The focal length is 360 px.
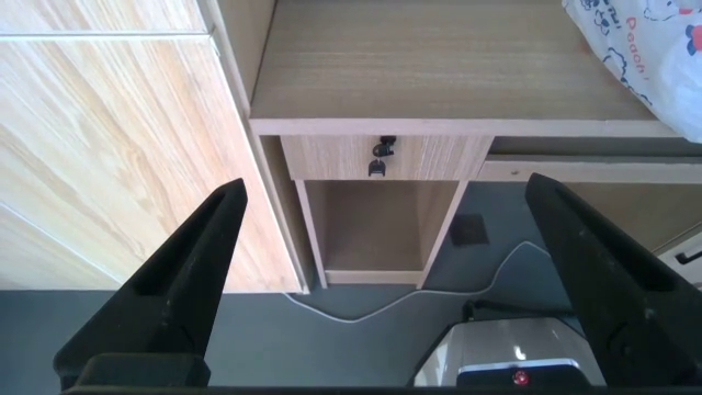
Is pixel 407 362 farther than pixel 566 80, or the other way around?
pixel 407 362

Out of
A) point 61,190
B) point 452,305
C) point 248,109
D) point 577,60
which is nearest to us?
point 248,109

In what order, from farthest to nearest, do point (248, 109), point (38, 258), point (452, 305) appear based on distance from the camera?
point (452, 305) → point (38, 258) → point (248, 109)

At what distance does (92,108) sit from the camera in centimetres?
42.8

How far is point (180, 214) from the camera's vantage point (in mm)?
628

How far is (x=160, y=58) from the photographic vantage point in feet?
1.22

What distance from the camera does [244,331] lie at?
3.219 feet

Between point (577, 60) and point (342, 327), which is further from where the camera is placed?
point (342, 327)

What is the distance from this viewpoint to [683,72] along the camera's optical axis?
0.37 meters

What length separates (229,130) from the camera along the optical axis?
45.6 centimetres

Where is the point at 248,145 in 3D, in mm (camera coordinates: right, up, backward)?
(-133, 79, -478)

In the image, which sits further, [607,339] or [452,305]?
[452,305]

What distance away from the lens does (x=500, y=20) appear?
55.6 cm

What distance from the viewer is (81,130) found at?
1.502 feet

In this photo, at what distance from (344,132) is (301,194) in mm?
203

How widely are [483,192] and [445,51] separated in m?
0.80

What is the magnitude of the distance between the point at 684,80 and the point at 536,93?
141 mm

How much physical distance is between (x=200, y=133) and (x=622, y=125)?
531 mm

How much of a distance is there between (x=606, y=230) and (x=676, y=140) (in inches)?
23.81

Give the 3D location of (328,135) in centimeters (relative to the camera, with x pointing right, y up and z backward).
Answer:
(-2.7, 9.2, -47.9)

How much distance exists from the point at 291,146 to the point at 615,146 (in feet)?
1.58

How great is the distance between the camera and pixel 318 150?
50.6 centimetres

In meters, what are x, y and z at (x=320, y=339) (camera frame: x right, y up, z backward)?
(-0.074, -0.362, -0.971)
